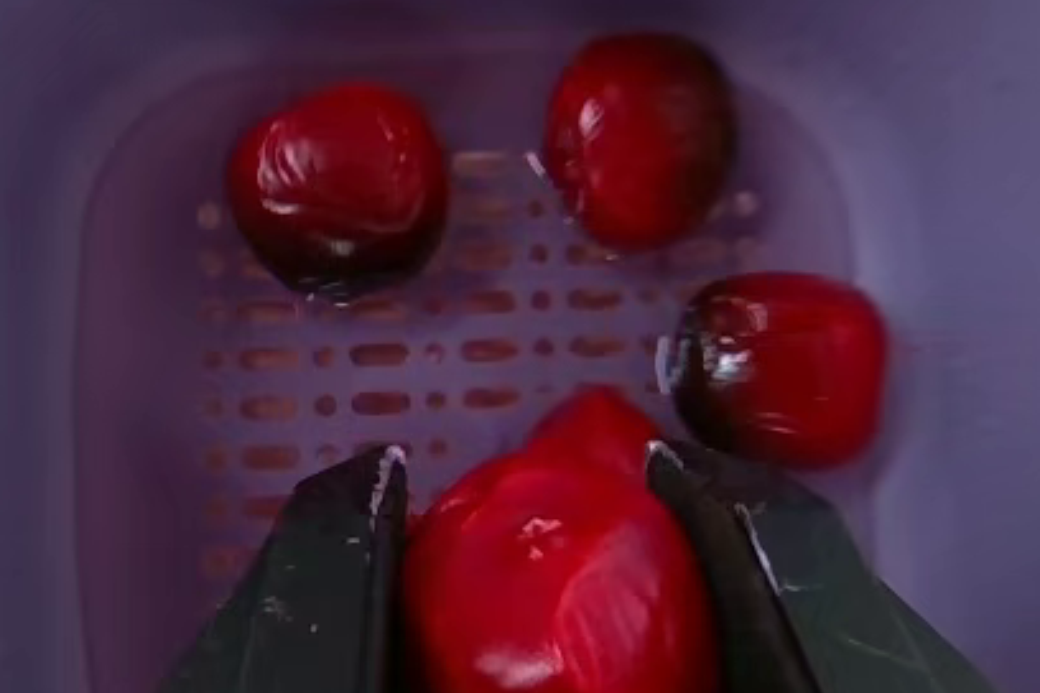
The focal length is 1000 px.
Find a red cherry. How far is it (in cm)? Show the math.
Position in the image: (559, 645)
Endpoints: (409, 664), (715, 649)
Apparent size = sqrt((715 - 409)**2 + (664 - 649)**2) = 306 px
True size ~ 2.2 cm
Depth = focal length * true size / apparent size = 1000 * 2.2 / 306 = 7.2 cm
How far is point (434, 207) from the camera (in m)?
0.149
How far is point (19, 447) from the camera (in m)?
0.136
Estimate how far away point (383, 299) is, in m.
0.157
